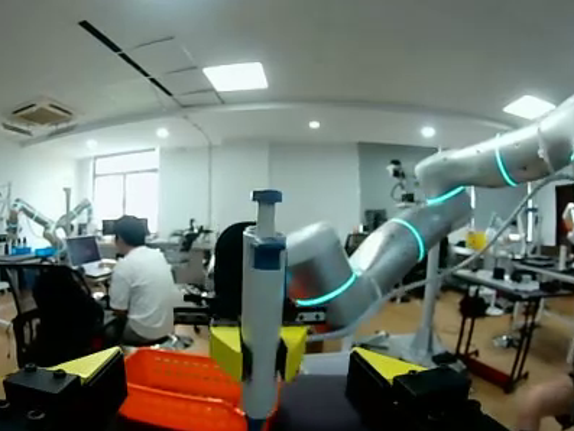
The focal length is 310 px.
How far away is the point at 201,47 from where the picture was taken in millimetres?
2341

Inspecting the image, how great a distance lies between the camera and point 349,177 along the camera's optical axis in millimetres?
5428

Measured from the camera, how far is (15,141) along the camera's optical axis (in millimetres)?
3484

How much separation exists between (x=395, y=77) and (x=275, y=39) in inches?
55.57

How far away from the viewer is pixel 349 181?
542.5 cm

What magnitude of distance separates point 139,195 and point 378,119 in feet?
14.109

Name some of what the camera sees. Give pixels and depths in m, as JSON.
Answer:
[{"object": "tray", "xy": [193, 404], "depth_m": 0.384}, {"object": "pipette", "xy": [262, 314], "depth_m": 0.169}]

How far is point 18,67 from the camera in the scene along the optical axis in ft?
5.787

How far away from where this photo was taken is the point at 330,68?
2.879 metres

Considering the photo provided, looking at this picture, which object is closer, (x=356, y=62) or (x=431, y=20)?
(x=431, y=20)

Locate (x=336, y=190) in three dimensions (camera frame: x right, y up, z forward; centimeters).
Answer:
(87.8, 45.0, 540.6)

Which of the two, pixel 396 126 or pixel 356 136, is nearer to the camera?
pixel 396 126

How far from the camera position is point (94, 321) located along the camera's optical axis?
1.077 meters

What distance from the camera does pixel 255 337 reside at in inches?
6.63

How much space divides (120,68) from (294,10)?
1.738 meters

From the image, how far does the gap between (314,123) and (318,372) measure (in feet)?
11.753

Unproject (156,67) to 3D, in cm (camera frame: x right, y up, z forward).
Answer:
(-120.6, 149.5, 257.4)

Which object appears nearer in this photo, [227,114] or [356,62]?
[356,62]
